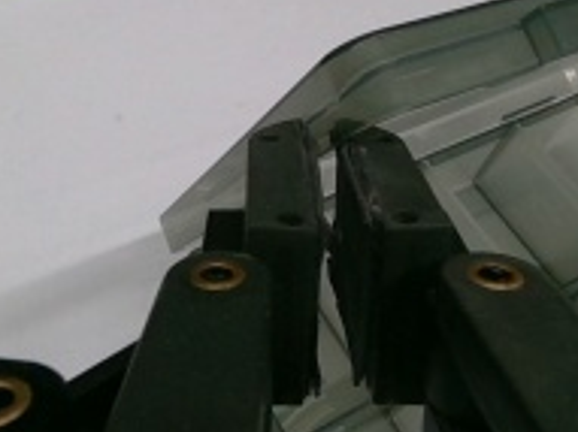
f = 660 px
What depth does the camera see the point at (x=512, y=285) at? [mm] 74 millimeters
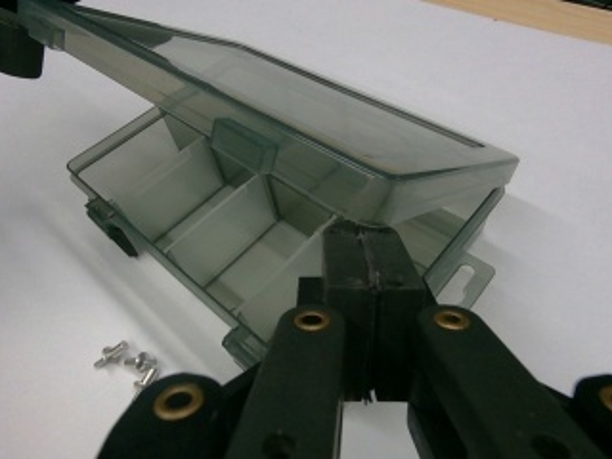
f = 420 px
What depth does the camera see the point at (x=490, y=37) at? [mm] 332 millimeters
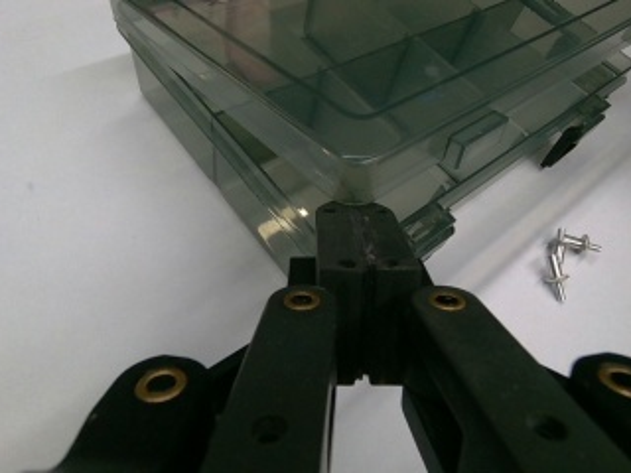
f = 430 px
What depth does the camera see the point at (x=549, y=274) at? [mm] 180 millimeters
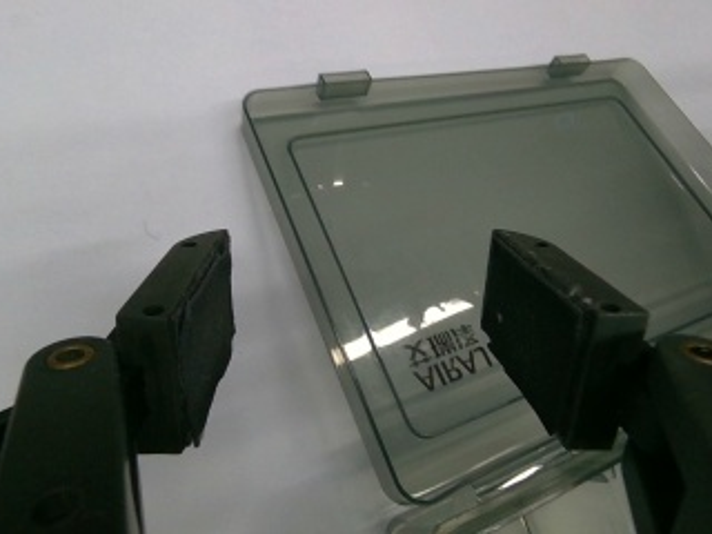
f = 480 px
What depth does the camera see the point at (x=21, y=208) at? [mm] 134 millimeters
